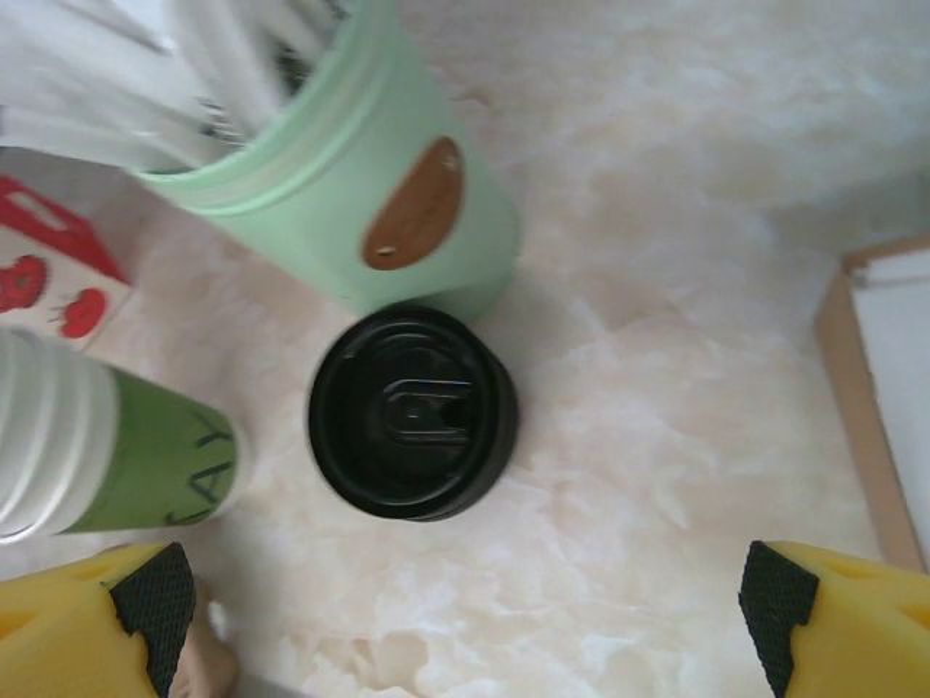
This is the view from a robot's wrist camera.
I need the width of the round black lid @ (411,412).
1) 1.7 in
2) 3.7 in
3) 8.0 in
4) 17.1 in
2) 3.7 in
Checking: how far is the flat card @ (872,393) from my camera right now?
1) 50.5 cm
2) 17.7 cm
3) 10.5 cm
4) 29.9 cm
2) 17.7 cm
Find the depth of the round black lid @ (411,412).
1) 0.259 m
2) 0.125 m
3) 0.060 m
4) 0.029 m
1) 0.259 m
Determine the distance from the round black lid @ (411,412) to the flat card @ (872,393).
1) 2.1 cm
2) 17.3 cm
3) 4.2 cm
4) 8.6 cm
2) 17.3 cm
